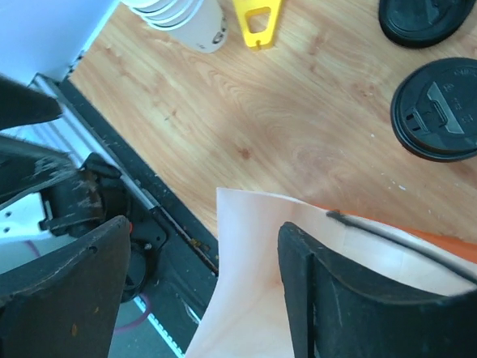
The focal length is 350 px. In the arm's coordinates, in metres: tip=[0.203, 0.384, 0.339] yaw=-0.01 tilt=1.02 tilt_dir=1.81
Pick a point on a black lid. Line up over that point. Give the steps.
Black lid: pixel (453, 100)
Spot straight below the gripper: (309, 219)
Error right in the image ≈ 0.138 m
Error up in the image ≈ 0.099 m
Image right, in the arm's axes = (cos(yaw), sin(yaw)) = (cos(-0.01), sin(-0.01)) = (1.000, -0.010)
Image up, in the arm's axes = (-sin(yaw), cos(yaw)) = (0.010, 1.000)
Move = error right · image right + error up · image up = 0.138 · (1.000, -0.010) + 0.099 · (0.010, 1.000) = (0.139, 0.098) m
Goal = tip + move = (0.203, 0.384) + (0.139, 0.098) = (0.342, 0.482) m
Distance to move = √(0.139² + 0.098²) = 0.170 m
Lined up to begin with (within 0.02 m)? 0.170 ≥ 0.02, so no
